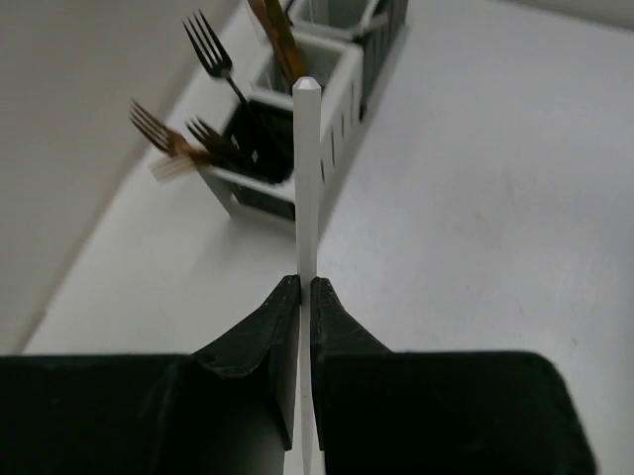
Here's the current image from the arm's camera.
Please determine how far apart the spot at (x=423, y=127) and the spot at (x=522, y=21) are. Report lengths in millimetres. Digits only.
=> 237
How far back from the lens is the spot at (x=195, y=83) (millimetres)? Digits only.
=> 568
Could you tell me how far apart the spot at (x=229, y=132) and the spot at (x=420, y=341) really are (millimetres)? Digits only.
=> 303
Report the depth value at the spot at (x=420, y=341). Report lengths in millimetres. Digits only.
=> 431
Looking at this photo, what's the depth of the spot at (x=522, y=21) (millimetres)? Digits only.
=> 561
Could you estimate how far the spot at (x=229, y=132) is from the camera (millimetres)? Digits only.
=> 387
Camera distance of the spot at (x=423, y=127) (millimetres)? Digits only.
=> 516
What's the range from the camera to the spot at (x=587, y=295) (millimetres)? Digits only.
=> 434
